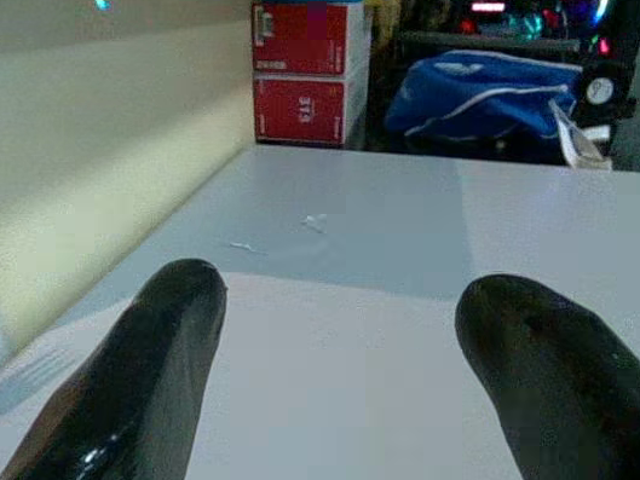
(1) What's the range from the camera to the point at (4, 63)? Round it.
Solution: about 32 cm
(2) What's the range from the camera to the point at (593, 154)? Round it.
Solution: about 76 cm
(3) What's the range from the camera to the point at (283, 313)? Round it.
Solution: about 38 cm
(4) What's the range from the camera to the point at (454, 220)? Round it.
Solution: about 54 cm
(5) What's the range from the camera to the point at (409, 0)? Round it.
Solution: about 118 cm
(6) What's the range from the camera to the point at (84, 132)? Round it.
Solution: about 41 cm
